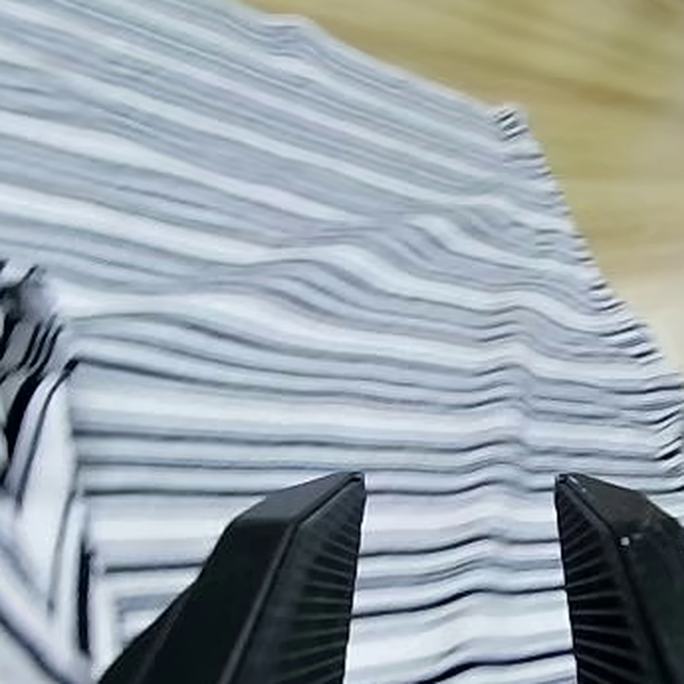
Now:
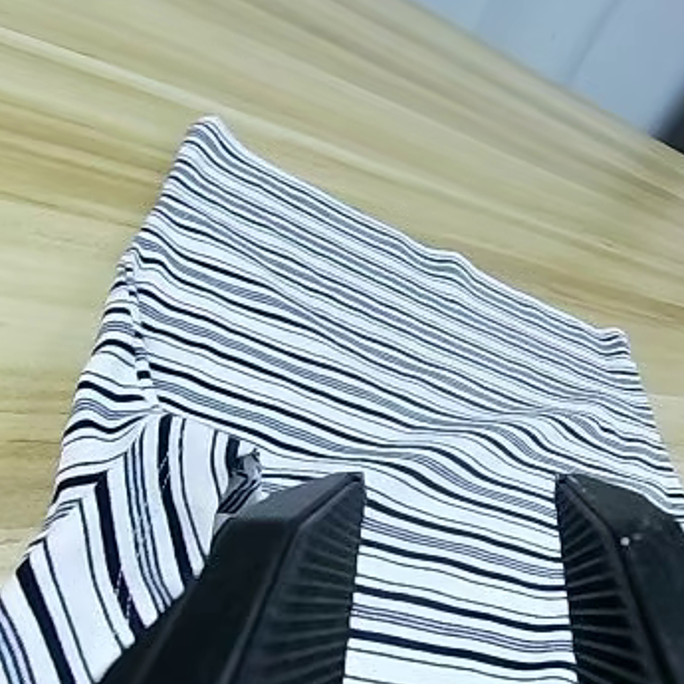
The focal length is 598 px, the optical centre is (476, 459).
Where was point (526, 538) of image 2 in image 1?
[441, 355]
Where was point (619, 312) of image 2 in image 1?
[509, 87]
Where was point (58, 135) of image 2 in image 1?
out of view
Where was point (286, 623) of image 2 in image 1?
on the gripper
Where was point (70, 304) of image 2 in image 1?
out of view
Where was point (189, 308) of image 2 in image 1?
out of view
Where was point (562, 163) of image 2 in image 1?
out of view
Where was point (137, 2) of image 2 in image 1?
out of view
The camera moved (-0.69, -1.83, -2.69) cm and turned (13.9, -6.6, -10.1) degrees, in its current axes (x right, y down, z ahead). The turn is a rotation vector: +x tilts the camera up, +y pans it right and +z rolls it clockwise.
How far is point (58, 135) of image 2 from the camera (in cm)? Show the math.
Match in image 1: out of view, so can't triangulate
Depth ≈ 25.2 cm
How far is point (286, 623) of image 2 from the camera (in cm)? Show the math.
Match in image 1: it moves with the camera, so can't triangulate
Depth ≈ 6.6 cm
